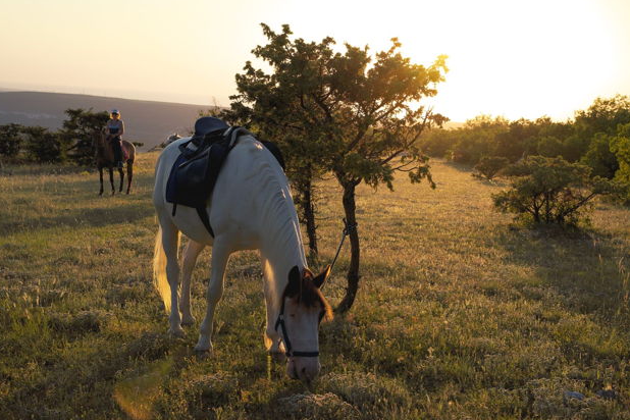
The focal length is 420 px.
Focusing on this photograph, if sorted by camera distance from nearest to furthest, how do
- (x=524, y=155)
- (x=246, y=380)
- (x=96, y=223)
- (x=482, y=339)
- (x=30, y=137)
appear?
(x=246, y=380) < (x=482, y=339) < (x=96, y=223) < (x=30, y=137) < (x=524, y=155)

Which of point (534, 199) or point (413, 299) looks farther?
point (534, 199)

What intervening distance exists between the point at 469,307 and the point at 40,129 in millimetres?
29777

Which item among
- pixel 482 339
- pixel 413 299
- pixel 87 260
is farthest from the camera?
pixel 87 260

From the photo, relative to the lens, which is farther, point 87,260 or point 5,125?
point 5,125

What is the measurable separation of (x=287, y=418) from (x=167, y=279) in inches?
119

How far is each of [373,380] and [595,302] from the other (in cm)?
479

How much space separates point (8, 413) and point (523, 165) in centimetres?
1476

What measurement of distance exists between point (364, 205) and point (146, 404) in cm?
1437

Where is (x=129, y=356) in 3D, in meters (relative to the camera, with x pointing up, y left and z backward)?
(-1.66, 2.10, -4.73)

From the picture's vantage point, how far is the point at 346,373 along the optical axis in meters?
4.49

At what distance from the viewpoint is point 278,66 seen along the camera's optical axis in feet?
20.0

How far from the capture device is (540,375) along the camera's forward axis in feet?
15.1

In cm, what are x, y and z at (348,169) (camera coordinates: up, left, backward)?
(54, -45, -561)

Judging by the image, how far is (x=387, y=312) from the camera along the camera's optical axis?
6267 millimetres

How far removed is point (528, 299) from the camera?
23.4ft

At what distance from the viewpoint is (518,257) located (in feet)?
32.9

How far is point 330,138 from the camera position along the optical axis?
234 inches

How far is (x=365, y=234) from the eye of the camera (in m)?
12.1

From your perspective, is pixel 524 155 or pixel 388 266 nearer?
pixel 388 266

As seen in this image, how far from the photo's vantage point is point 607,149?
2460 cm

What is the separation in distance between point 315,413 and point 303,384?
65 centimetres

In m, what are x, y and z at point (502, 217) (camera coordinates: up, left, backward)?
(-0.28, -6.79, -15.17)
